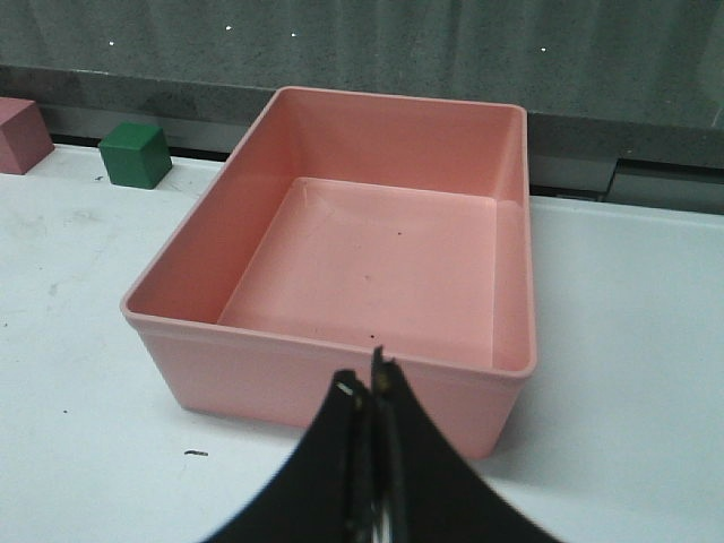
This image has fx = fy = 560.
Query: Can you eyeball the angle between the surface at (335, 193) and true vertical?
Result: Approx. 90°
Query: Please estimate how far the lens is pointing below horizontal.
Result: Approx. 44°
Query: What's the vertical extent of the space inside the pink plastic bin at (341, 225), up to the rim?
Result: Approx. 9.8 centimetres
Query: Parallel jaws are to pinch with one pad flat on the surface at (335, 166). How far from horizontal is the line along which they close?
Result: Approx. 2°
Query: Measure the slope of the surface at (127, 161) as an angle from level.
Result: Approx. 84°
